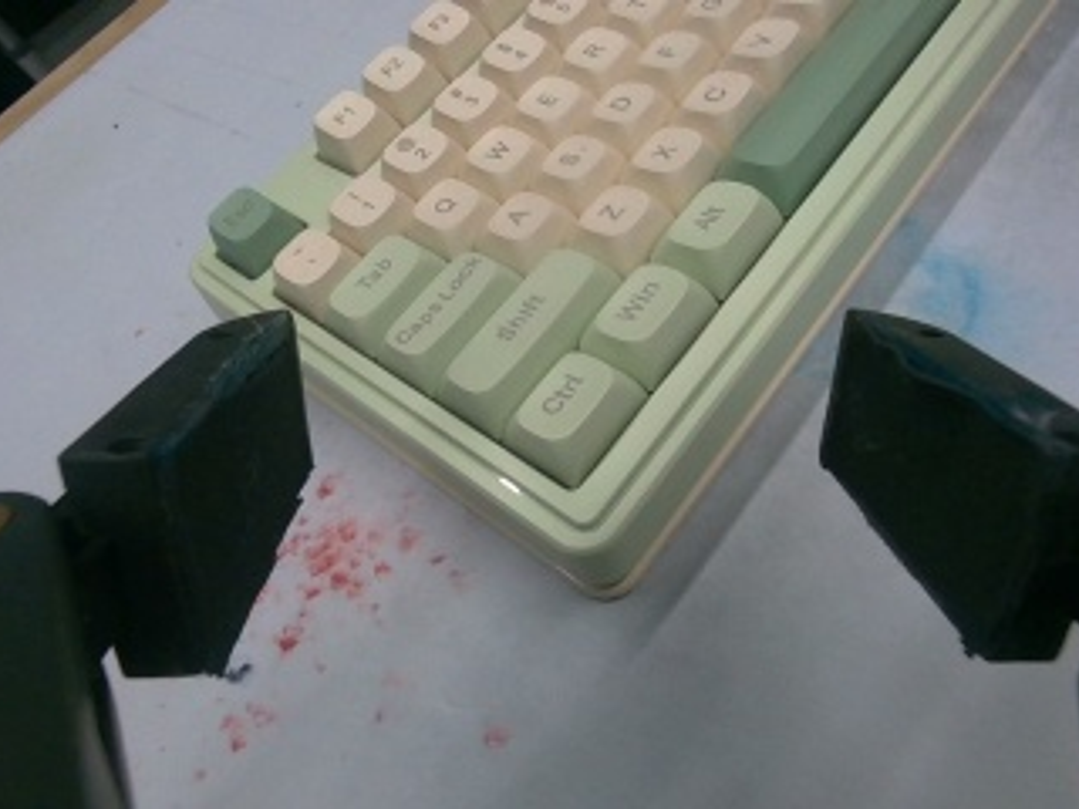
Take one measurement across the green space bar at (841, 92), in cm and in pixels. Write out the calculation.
Real span: about 1.7 cm
Opposite edges: (806, 64), (867, 112)
Span in the image = sqrt((867 - 806)^2 + (112 - 64)^2) = 78 px
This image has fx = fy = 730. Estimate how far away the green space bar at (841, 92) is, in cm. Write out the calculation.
Distance = focal length * real span / span in the image = 730 * 1.7 / 78 = 15.9 cm
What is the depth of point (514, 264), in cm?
15.6
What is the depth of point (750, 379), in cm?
13.8
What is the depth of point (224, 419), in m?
0.08
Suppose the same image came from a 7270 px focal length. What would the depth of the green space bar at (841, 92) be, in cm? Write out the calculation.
Distance = focal length * real span / span in the image = 7270 * 1.7 / 78 = 158.4 cm
